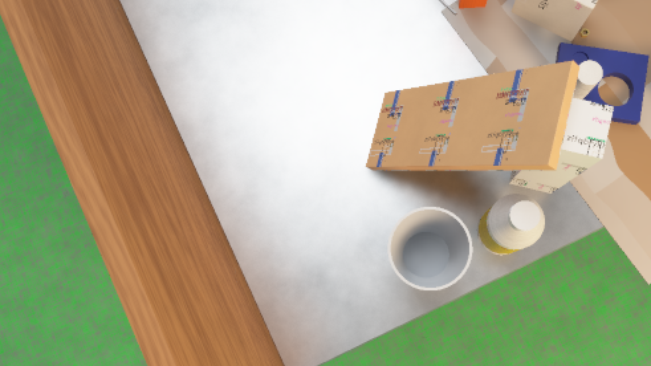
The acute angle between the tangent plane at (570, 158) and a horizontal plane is 89 degrees.
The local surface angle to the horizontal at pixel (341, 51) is 0 degrees.
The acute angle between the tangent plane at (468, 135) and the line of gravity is 44 degrees.
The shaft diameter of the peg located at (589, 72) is 2.9 cm.
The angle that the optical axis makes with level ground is 76 degrees.
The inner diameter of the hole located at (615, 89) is 4.3 cm.
